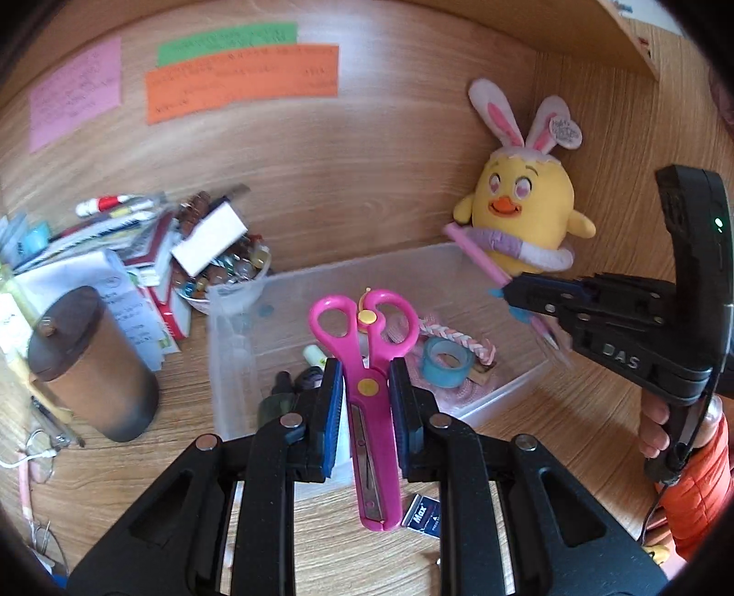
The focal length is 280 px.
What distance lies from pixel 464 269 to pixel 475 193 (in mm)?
154

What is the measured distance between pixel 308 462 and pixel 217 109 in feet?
1.009

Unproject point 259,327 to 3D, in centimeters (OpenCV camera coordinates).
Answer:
(-10.1, 2.9, 25.1)

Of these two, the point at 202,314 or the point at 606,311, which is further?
the point at 202,314

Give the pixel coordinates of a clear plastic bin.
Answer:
(347, 274)

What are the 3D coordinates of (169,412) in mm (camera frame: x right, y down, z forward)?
(-176, 104, 191)

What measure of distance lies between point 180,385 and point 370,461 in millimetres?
213

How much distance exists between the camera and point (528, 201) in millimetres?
286

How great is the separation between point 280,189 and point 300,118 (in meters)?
0.085

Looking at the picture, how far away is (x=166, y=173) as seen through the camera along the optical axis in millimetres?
225

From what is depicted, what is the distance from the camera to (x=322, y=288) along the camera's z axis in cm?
24.6

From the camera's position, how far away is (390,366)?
4.31 inches

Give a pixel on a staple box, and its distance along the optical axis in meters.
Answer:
(425,515), 0.145 meters

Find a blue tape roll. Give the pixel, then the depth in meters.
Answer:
(447, 359), 0.196 meters

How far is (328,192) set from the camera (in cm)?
32.4

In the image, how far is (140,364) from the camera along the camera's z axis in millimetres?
181

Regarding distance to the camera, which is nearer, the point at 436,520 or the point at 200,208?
the point at 436,520

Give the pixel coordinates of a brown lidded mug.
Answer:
(87, 363)

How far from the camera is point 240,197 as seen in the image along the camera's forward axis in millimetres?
282

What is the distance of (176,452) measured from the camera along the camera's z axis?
0.542ft

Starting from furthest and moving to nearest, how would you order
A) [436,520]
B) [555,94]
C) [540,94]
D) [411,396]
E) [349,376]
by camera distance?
1. [540,94]
2. [555,94]
3. [436,520]
4. [349,376]
5. [411,396]
